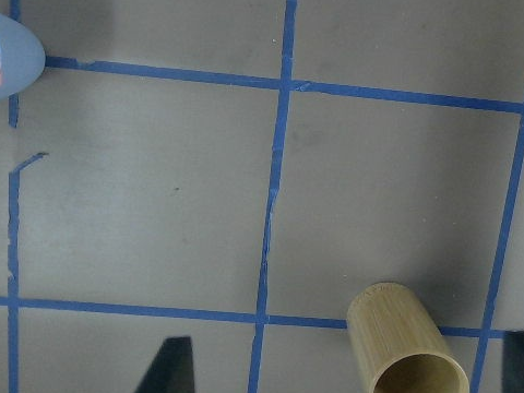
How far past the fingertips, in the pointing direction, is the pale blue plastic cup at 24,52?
25.6 cm.
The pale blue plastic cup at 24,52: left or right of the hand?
Left.
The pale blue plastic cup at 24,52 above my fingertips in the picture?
Yes.
